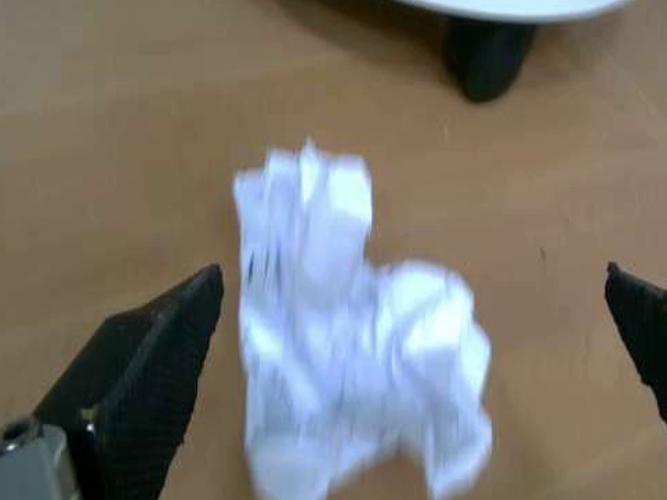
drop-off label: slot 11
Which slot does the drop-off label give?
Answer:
The drop-off label gives slot 11.
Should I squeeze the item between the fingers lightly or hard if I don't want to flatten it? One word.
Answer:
Lightly
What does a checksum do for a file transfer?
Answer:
It lets you check whether the data got corrupted or changed along the way.
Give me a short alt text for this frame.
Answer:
Crumpled white paper-like item on a brown surface between black gripper fingers.
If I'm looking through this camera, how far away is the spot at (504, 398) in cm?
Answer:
Approx. 22.8 cm.
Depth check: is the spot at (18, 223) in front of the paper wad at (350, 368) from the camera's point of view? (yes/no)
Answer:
No.
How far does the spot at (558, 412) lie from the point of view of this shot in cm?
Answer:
Approx. 22.5 cm.
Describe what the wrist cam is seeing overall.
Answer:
A crumpled white piece of what looks like paper or tissue lies on a light brown wood-look surface, between two black gripper fingers. At the top there's the edge of a white, rounded object with a short dark part under it. The image is a bit blurry.
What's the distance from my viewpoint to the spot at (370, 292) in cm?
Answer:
Approx. 21.1 cm.
